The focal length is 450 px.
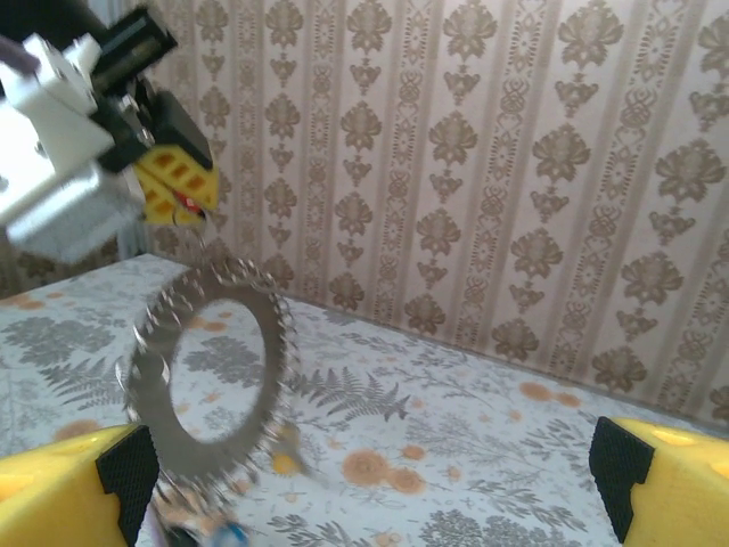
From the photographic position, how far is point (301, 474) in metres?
0.42

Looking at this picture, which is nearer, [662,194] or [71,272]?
[662,194]

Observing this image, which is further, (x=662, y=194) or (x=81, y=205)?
(x=662, y=194)

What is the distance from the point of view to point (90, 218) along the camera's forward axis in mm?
154

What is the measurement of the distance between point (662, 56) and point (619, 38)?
0.05m

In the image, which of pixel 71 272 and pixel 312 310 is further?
pixel 71 272

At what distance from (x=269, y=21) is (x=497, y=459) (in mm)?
687

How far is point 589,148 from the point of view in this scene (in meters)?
0.55

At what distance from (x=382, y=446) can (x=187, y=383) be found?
0.806 feet

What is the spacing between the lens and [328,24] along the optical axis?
2.108ft

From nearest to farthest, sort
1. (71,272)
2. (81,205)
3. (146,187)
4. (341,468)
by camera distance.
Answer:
(81,205), (146,187), (341,468), (71,272)

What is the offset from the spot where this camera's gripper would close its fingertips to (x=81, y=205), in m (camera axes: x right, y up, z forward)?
(-0.097, 0.058, 0.054)

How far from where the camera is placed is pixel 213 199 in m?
0.26

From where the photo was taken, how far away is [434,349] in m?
0.66

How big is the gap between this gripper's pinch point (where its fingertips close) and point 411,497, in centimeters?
36.4

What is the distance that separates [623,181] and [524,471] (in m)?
0.36

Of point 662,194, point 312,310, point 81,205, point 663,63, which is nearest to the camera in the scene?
point 81,205

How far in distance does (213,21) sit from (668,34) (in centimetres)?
64.9

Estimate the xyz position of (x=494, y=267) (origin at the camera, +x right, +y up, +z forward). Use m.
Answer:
(0.183, 0.009, 0.641)

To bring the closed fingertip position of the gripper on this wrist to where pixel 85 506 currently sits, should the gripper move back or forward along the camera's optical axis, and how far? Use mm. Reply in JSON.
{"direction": "back", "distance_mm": 20}

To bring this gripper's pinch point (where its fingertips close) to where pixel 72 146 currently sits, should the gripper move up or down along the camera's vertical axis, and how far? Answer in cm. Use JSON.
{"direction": "up", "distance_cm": 7.6}

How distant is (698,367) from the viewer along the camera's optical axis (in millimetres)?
565

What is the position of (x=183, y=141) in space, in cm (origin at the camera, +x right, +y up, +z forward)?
(-9.1, 6.5, 21.9)

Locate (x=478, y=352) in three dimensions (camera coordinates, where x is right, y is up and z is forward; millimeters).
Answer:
(172, -123, 690)

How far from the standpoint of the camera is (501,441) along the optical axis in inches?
19.27

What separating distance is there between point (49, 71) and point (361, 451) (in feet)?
1.38

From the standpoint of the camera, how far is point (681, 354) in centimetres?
56.9
